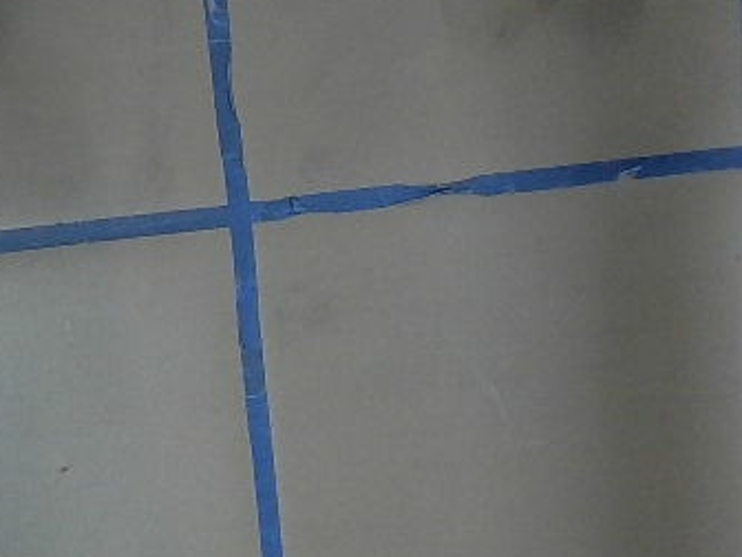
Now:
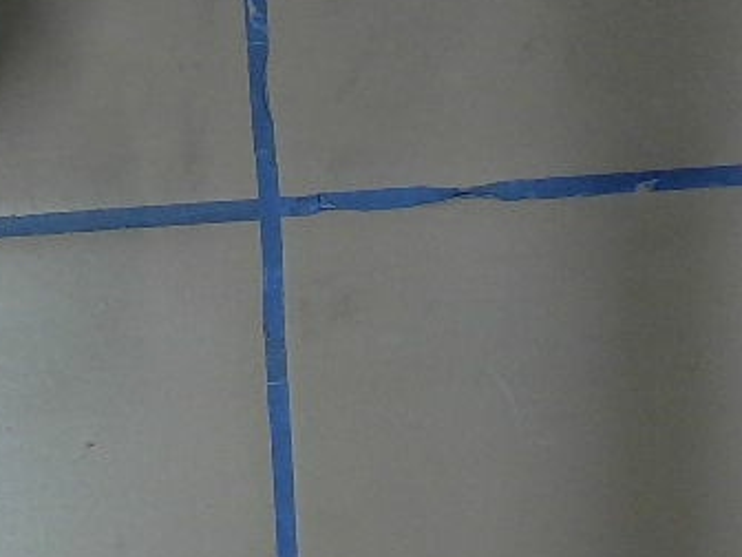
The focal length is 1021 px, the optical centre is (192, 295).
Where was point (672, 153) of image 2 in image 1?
[654, 139]
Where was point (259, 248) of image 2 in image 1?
[231, 256]
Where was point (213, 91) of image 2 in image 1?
[174, 94]
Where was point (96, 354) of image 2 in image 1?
[64, 376]
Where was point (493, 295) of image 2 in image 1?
[475, 294]
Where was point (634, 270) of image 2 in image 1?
[620, 262]
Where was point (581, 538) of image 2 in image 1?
[575, 538]
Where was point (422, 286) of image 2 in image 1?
[402, 288]
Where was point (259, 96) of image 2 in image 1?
[223, 97]
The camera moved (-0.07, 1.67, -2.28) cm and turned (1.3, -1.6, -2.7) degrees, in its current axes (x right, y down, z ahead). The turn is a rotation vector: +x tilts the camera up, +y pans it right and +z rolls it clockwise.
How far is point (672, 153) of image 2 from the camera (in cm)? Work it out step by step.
Same point in image 1: (654, 139)
Lens distortion: small
Without the rotation = (654, 139) rotated by (-1.3, 1.6, 2.7) degrees = (694, 184)
Parallax in y = 184 - 153 = 31 px
Pixels from centre = 184 - 295 = -111 px
Depth = (focal length * move down - pixels from centre * move ahead) / parallax = (1021 * 1.67 - (-111) * (-2.28)) / 31 = (1705.07 - 253.08) / 31 = 1451.99 / 31 = 46.8 cm
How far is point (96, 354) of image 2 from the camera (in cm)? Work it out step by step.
Same point in image 1: (64, 376)
Lens distortion: small
Without the rotation = (64, 376) rotated by (-1.3, 1.6, 2.7) degrees = (88, 394)
Parallax in y = 394 - 354 = 40 px
Pixels from centre = 394 - 295 = 99 px
Depth = (focal length * move down - pixels from centre * move ahead) / parallax = (1021 * 1.67 - 99 * (-2.28)) / 40 = (1705.07 - (-225.72)) / 40 = 1930.79 / 40 = 48.3 cm
